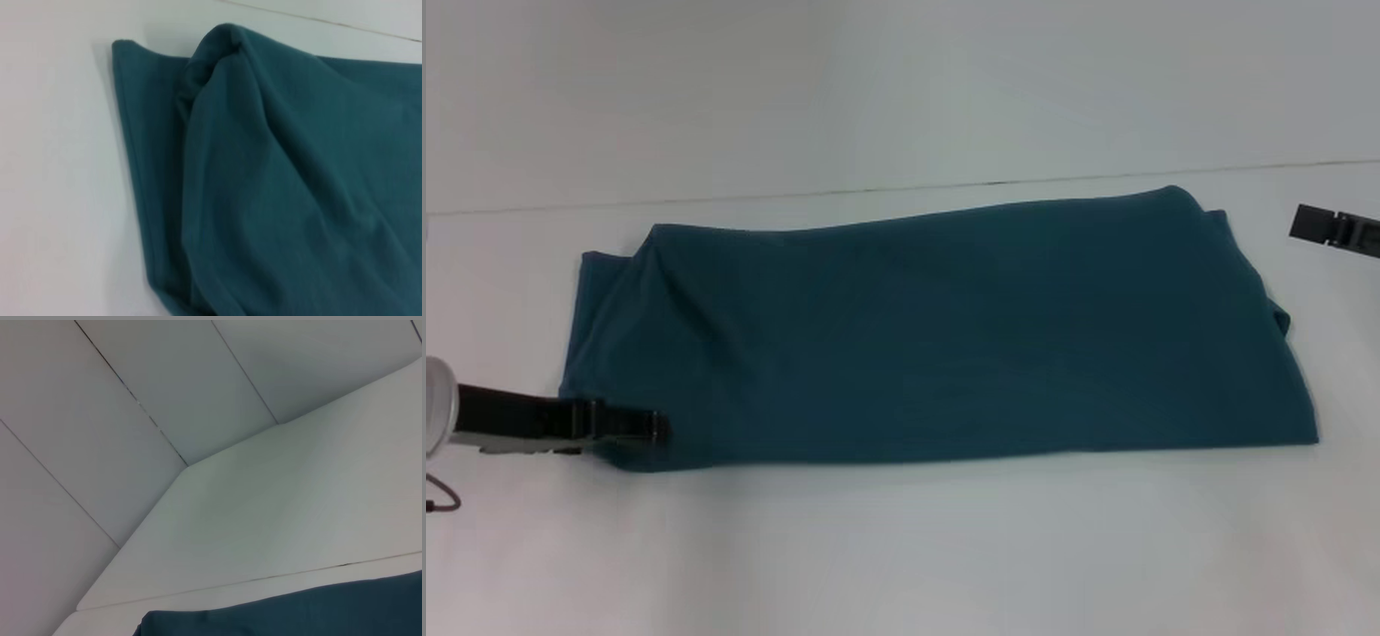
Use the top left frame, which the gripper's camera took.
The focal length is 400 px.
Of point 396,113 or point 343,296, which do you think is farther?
point 396,113

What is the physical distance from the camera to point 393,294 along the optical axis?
0.823 ft

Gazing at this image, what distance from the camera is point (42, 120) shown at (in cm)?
21.6

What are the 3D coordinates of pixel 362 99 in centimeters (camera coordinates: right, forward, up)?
(12.9, 33.3, 5.0)

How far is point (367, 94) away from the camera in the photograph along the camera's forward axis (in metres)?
0.340

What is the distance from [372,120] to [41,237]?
26.3 cm

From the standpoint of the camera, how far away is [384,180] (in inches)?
11.83

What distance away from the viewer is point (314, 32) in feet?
1.194

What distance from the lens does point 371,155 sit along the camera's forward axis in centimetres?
30.9

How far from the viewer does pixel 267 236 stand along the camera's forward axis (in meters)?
0.219

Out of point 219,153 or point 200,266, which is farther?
point 219,153

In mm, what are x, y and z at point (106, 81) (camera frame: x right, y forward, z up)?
(-60, 245, 48)

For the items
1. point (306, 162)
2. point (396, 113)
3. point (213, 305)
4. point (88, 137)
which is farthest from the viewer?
point (396, 113)

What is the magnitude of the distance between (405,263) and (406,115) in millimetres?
144

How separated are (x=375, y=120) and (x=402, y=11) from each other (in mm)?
205

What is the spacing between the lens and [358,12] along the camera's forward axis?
0.416 metres

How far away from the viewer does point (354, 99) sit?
0.323 m

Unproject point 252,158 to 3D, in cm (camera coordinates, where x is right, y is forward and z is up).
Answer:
(2.6, 23.0, 0.2)

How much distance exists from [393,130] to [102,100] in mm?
238

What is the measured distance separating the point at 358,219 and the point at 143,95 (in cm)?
16.1

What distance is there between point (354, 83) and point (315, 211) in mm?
142

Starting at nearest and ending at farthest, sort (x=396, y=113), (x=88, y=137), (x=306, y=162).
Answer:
(x=88, y=137)
(x=306, y=162)
(x=396, y=113)

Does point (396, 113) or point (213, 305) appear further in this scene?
point (396, 113)
